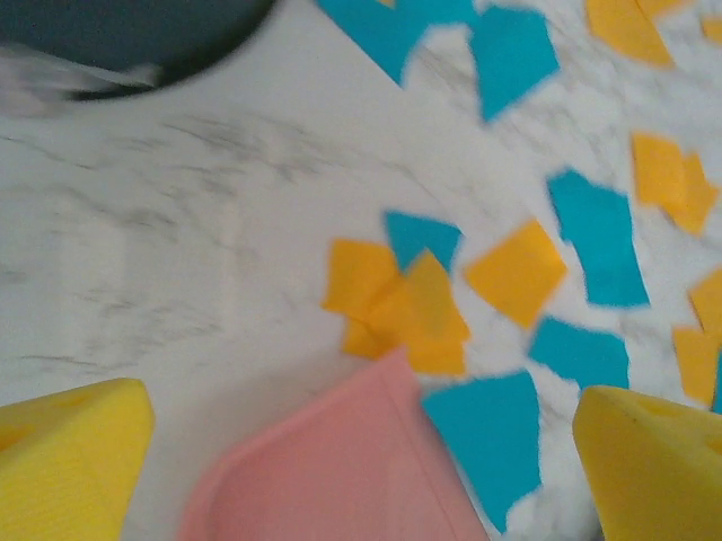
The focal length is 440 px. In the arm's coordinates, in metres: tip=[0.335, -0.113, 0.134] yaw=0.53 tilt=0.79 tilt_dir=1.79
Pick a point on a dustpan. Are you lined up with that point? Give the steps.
Dustpan: pixel (306, 490)
Where the gripper would land if lowered vertically: (290, 385)
Gap right in the picture ≈ 0.009 m
Gap up in the picture ≈ -0.047 m
Picture right, in the arm's axes = (cos(yaw), sin(yaw)) = (cos(0.53), sin(0.53)) = (0.863, 0.506)
Picture up, in the arm's axes = (-sin(yaw), cos(yaw)) = (-0.506, 0.863)
Move = gap right × picture right + gap up × picture up = 0.009 × (0.863, 0.506) + (-0.047) × (-0.506, 0.863) = (0.032, -0.036) m
Goal = tip + move = (0.335, -0.113) + (0.032, -0.036) = (0.367, -0.149) m
Length of the move = √(0.032² + (-0.036)²) = 0.048 m
Lined up (within 0.02 m)? 0.048 ≥ 0.02, so no
